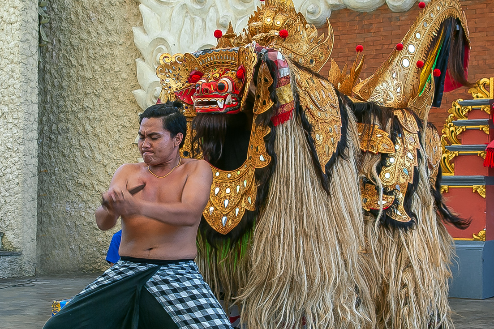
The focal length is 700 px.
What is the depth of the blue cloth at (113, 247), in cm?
432.0
